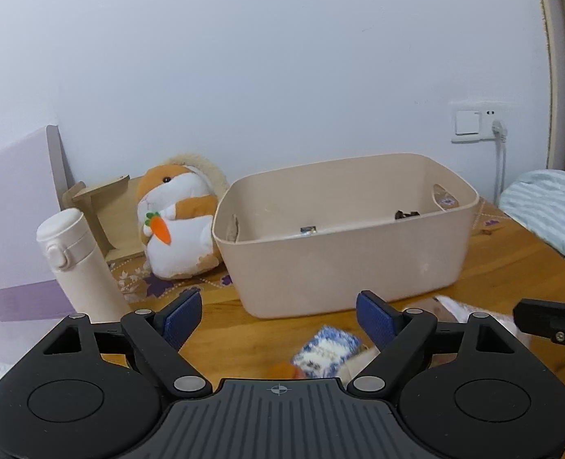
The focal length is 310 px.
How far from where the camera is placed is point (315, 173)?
0.46 metres

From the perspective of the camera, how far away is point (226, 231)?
362 mm

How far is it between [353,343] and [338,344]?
0.050 feet

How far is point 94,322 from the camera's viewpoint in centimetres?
29.6

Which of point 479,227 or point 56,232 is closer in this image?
point 56,232

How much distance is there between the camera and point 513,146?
1.918ft

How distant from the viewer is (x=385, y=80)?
0.50 metres

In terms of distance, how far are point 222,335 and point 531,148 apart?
0.85 m

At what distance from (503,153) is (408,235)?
56.0 centimetres

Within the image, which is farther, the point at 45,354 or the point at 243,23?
the point at 243,23

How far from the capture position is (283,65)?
1.549 feet

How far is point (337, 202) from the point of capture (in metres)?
0.48

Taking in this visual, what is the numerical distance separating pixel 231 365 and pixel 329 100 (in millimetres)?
453

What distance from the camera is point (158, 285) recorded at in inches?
17.63

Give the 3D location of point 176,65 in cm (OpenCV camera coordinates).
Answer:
(-18.4, -28.3, 44.9)

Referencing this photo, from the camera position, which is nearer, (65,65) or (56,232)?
(56,232)

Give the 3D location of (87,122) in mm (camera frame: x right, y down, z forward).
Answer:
(-373, -201, 466)

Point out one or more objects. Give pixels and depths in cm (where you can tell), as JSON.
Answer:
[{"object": "striped bedding", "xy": [554, 208]}, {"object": "white flask", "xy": [81, 261], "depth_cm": 26.7}, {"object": "wooden table", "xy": [505, 257], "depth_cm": 35.5}, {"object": "wall socket", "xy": [480, 122], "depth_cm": 54.6}, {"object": "white wall", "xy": [281, 57], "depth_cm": 46.4}, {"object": "beige container", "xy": [346, 236], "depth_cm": 27.3}]
